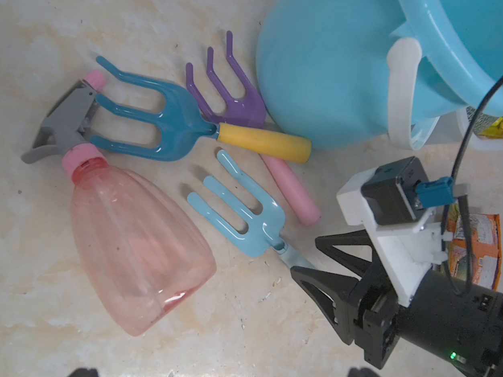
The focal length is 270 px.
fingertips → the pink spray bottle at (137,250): 0.10 meters.
